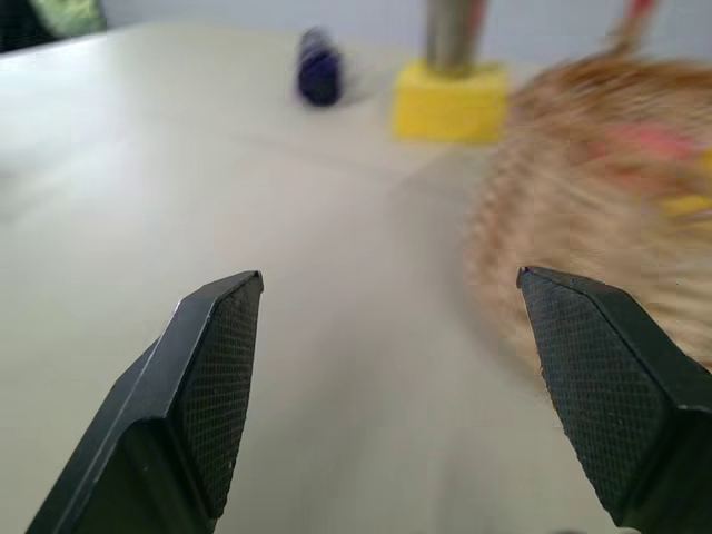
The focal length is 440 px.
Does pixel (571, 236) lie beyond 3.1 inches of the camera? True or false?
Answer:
True
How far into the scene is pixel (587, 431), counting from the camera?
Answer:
74 millimetres
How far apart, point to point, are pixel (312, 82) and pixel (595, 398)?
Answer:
444 millimetres
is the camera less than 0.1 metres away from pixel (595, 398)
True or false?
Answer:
True
